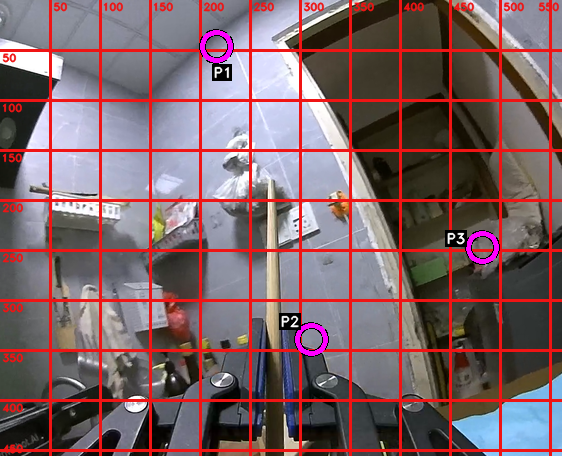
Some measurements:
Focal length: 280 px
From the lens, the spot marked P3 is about 96.1 cm away.
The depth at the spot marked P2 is 71.5 cm.
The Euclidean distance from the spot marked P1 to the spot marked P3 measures 148.4 cm.
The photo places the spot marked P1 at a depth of 108.2 cm.
